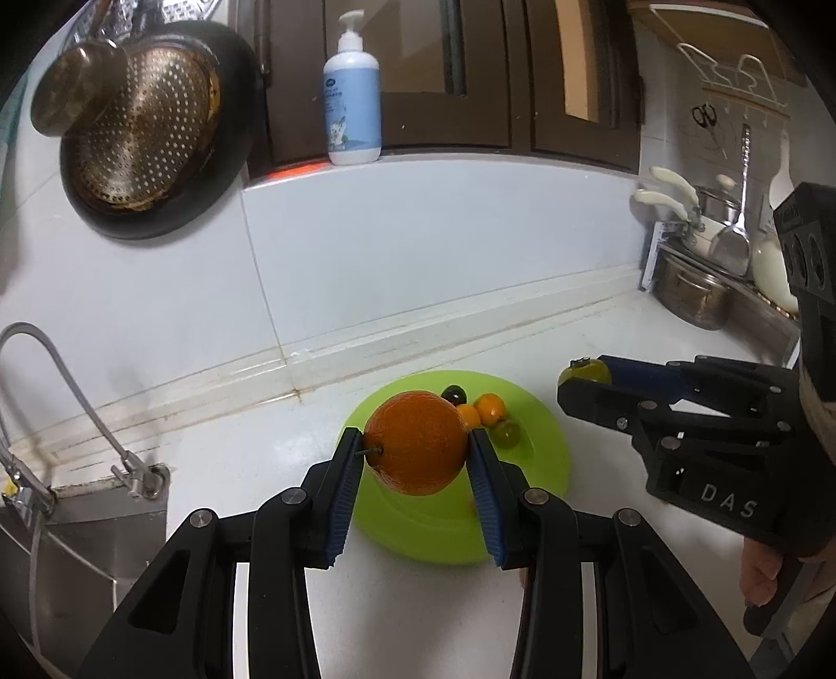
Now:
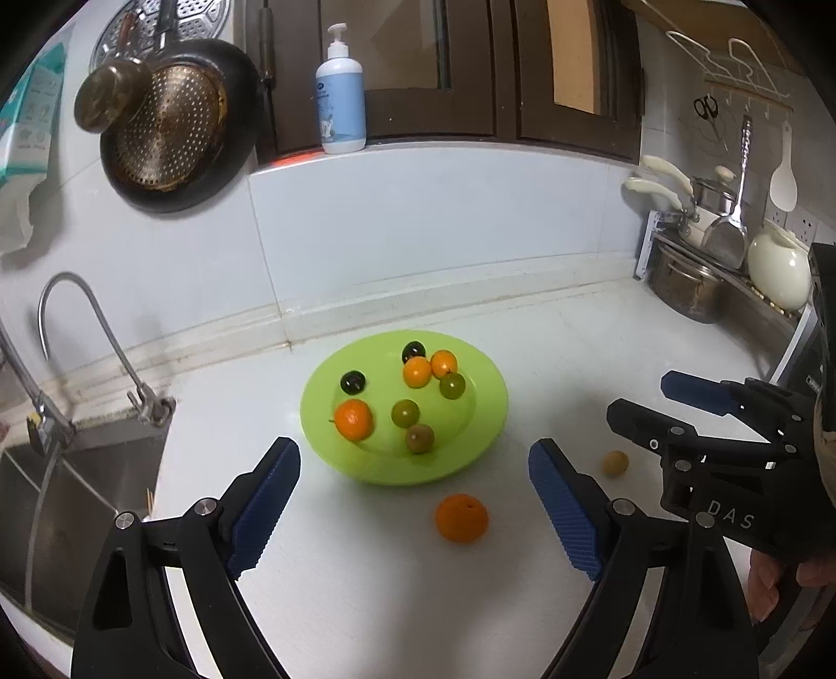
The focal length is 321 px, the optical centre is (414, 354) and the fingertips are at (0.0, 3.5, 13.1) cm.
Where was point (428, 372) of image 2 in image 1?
[478, 421]
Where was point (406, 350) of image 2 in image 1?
[447, 397]
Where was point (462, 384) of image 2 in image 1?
[517, 432]
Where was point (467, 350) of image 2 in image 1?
[510, 389]
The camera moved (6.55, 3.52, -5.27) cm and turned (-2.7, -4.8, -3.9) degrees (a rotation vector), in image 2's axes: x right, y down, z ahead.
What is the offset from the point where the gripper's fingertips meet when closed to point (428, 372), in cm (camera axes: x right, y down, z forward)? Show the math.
Match in image 1: (478, 421)
Lens distortion: small
Corrected for the turn = (478, 421) rotated by (2.7, 4.8, 3.9) degrees = (501, 412)
Parallax in x = 501 - 428 = 73 px
Pixels from centre = 501 - 414 = 87 px
Depth = (focal length * move right - pixels from centre * move ahead) / parallax = (321 * 6.55 - 87 * (-5.27)) / 73 = (2102.55 - (-458.49)) / 73 = 2561.04 / 73 = 35.1 cm
Right of the camera = (x - centre x) * depth / focal length = (428 - 414) * 35.1 / 321 = 1.5 cm
Down from the camera = (y - centre y) * depth / focal length = (372 - 354) * 35.1 / 321 = 2.0 cm
Offset = (right, down, depth) - fingertips = (1.5, 2.0, 35.1) - (0.0, 3.5, 13.1) = (1.5, -1.5, 22.0) cm
Between the fingers? no
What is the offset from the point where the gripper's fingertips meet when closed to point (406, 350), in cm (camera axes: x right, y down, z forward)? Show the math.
Match in image 1: (447, 397)
Lens distortion: small
Corrected for the turn = (447, 397) rotated by (2.7, 4.8, 3.9) degrees = (472, 385)
Parallax in x = 472 - 406 = 66 px
Pixels from centre = 472 - 414 = 58 px
Depth = (focal length * move right - pixels from centre * move ahead) / parallax = (321 * 6.55 - 58 * (-5.27)) / 66 = (2102.55 - (-305.66)) / 66 = 2408.21 / 66 = 36.5 cm
Right of the camera = (x - centre x) * depth / focal length = (406 - 414) * 36.5 / 321 = -0.9 cm
Down from the camera = (y - centre y) * depth / focal length = (350 - 354) * 36.5 / 321 = -0.5 cm
Offset = (right, down, depth) - fingertips = (-0.9, -0.5, 36.5) - (0.0, 3.5, 13.1) = (-0.9, -4.0, 23.4) cm
Between the fingers? no
